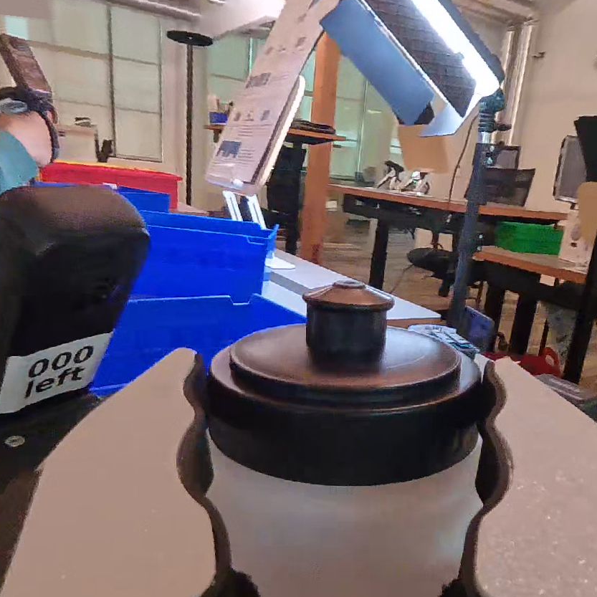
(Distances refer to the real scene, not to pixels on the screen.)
Operator: dist pixel [552, 251] to pixel [435, 552]? Reply in plain English.
Robot: Pixel [435, 552] lies at a distance from pixel [552, 251] of about 2.325m.
Operator: I want the one farther from the camera, pixel [435, 552] or pixel [449, 371]. Reply in plain English.
Robot: Measured from the camera, the farther of pixel [435, 552] and pixel [449, 371] is pixel [435, 552].
Operator: distance between pixel [292, 506] and pixel [300, 581]? Reply in plain English.
Robot: The direct distance between pixel [292, 506] and pixel [300, 581] works out to 0.051m.
